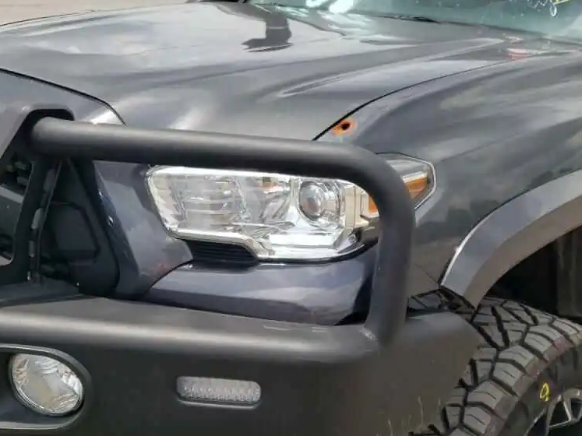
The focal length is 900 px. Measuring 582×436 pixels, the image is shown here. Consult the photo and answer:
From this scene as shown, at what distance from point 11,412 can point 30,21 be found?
4.74 ft

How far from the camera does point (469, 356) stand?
181cm

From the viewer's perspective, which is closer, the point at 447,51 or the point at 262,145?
the point at 262,145

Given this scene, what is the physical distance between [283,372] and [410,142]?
55cm

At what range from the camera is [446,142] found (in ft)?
6.14

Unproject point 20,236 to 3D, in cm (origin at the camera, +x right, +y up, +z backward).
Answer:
(-52, -3, -178)

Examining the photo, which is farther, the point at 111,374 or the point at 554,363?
the point at 554,363

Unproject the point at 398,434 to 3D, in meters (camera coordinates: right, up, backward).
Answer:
(0.21, -0.42, -1.72)

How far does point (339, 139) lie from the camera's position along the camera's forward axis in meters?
1.77

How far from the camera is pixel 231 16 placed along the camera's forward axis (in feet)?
9.60

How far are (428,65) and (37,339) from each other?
1108 mm

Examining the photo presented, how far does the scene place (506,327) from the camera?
6.71 feet

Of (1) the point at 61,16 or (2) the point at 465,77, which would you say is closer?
(2) the point at 465,77

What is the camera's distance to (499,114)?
2022mm

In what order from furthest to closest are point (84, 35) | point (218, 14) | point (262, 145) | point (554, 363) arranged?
point (218, 14), point (84, 35), point (554, 363), point (262, 145)

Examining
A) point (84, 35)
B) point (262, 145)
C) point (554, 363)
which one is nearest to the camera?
point (262, 145)

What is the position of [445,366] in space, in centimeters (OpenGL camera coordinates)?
(30, -29, -176)

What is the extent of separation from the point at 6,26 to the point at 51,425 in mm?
1421

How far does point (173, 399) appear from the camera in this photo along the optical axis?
1673 millimetres

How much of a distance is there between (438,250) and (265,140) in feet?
1.42

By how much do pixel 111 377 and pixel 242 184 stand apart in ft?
1.42

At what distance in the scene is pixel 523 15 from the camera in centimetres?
282

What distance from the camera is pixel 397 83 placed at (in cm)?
198
